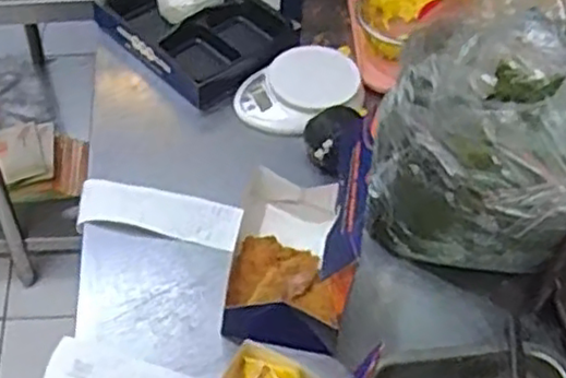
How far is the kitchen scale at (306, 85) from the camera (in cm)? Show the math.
Opposite edges: (237, 116), (355, 63)
Physical size ≈ 15.5 cm
Size in the image = √((355 - 237)² + (116 - 63)²) = 129 px
Focal length ≈ 750 px
Distance = focal length × physical size / size in the image = 750 × 15.5 / 129 = 90.1 cm
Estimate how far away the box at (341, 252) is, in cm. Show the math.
Opposite edges: (341, 107), (275, 344)
Physical size ≈ 22.8 cm
Size in the image = √((341 - 275)² + (344 - 107)²) = 246 px
Distance = focal length × physical size / size in the image = 750 × 22.8 / 246 = 69.5 cm
